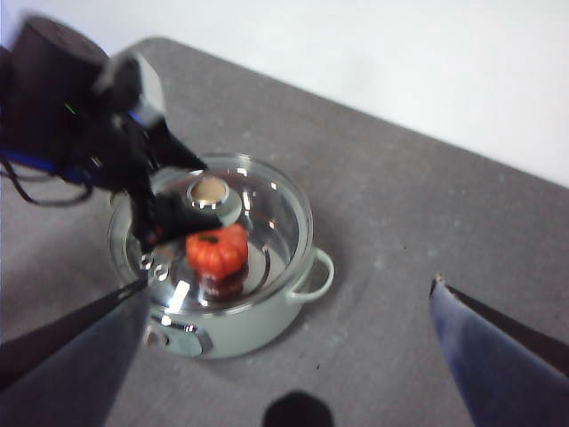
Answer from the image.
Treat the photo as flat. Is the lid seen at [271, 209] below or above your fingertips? In the photo, the lid seen at [271, 209] is above the fingertips.
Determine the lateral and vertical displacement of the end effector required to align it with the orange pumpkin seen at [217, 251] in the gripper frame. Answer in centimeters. It's 9.0 centimeters to the left and 15.0 centimeters down.
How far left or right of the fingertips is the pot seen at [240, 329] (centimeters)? My estimate is 5.5 centimeters to the left.
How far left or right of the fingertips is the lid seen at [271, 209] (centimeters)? My estimate is 2.7 centimeters to the left.
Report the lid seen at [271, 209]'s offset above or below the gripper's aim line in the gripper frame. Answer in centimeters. The up/down offset of the lid seen at [271, 209] from the tool axis, in the gripper's frame, is 12.5 centimeters down.
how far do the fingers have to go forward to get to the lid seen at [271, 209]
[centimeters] Roughly 40.4 centimeters ahead of the tips.
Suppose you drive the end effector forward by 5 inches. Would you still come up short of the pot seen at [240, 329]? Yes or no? Yes
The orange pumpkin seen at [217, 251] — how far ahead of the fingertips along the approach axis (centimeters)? I'd say 32.4 centimeters.
